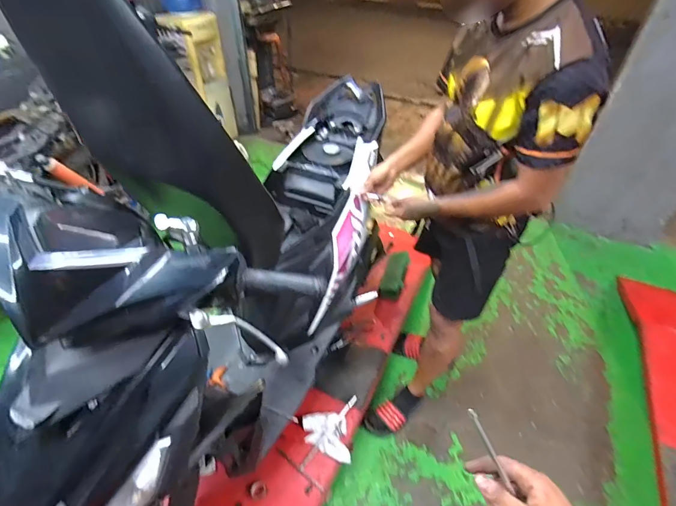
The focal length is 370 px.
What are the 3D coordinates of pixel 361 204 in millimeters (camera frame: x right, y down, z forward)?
(72, -151, 1160)

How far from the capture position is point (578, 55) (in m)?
0.67

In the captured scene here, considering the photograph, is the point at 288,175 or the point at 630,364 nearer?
the point at 288,175

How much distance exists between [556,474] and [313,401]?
91.6 centimetres

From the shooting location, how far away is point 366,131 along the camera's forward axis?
132.9cm

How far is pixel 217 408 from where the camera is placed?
71.5cm

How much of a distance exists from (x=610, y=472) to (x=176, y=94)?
5.858 feet

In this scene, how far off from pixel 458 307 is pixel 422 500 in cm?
69.8

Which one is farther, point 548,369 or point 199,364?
point 548,369

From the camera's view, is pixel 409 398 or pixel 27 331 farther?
pixel 409 398

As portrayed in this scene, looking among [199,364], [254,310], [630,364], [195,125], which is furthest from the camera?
[630,364]

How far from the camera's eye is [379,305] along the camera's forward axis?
5.406 ft

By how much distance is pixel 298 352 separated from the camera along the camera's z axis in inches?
47.06

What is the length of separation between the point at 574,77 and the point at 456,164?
0.31 meters

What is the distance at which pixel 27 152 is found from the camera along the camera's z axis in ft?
5.13

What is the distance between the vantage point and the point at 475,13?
34.73 inches

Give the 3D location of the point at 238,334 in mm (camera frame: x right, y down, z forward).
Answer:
(-322, 265, 1200)

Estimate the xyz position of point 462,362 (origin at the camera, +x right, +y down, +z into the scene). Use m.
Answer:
(0.560, 0.492, 1.665)

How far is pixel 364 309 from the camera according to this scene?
1.60 metres

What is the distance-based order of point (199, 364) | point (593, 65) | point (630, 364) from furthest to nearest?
1. point (630, 364)
2. point (593, 65)
3. point (199, 364)

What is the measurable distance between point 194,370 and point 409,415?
1.11m

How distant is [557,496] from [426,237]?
2.999 ft

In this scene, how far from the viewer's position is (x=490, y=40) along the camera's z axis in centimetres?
83.9
